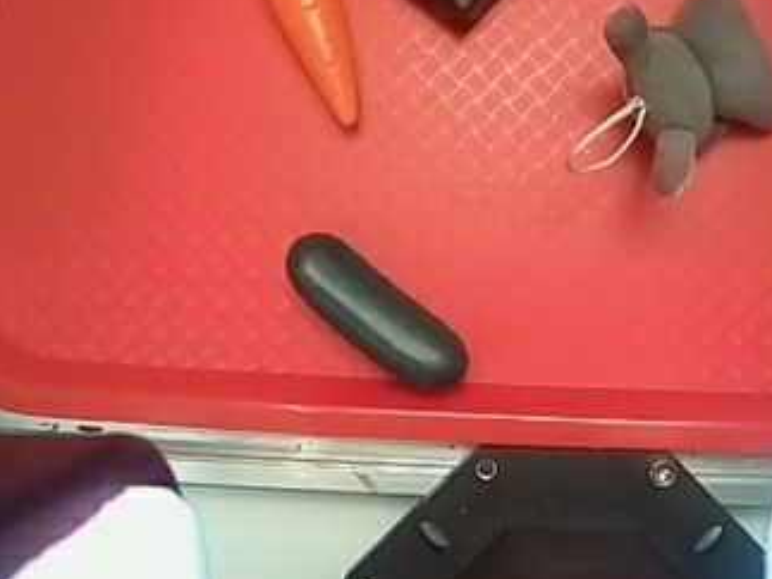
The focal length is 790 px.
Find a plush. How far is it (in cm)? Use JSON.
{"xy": [701, 72], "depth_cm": 26.2}
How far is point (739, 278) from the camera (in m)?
0.290
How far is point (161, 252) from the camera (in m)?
0.302
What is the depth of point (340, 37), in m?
0.297
